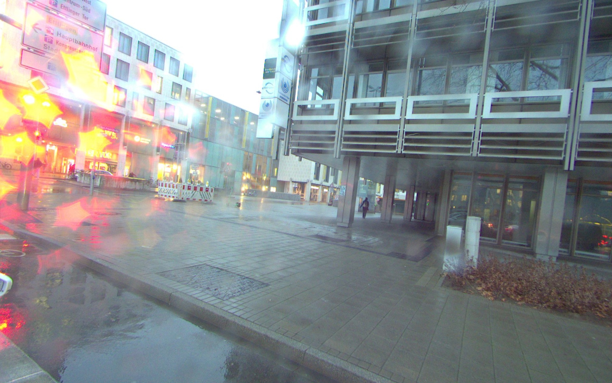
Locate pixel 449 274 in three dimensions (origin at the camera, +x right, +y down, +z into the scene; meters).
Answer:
(3.15, 1.59, 6.97)

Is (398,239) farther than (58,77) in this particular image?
Yes

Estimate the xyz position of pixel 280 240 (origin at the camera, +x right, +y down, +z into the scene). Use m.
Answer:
(-0.75, 1.09, 8.94)

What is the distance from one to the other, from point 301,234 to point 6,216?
8066 millimetres

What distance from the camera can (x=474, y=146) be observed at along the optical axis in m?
11.4

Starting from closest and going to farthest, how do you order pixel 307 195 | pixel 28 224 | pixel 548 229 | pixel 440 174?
pixel 28 224 < pixel 548 229 < pixel 440 174 < pixel 307 195

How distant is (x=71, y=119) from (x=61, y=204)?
39.1 meters

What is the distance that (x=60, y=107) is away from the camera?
134 ft

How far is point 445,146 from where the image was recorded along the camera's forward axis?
35.7 ft

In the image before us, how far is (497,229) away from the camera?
13794 mm

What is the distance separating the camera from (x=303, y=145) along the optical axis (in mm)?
14878

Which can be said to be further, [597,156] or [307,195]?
[307,195]

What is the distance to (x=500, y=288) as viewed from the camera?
5.75 m

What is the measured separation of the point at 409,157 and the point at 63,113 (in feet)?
154

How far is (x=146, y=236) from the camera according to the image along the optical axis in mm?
7386

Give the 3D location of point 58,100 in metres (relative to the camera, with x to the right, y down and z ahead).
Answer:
(-31.00, -11.91, 39.10)

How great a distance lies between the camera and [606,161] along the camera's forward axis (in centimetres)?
891

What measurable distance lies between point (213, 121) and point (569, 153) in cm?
6007

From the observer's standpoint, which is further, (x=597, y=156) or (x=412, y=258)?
(x=597, y=156)

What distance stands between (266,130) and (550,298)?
13954 mm

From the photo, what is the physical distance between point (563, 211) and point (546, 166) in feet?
5.06

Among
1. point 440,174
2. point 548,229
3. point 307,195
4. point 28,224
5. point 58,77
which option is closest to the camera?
point 28,224

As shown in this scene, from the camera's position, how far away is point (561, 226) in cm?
1052
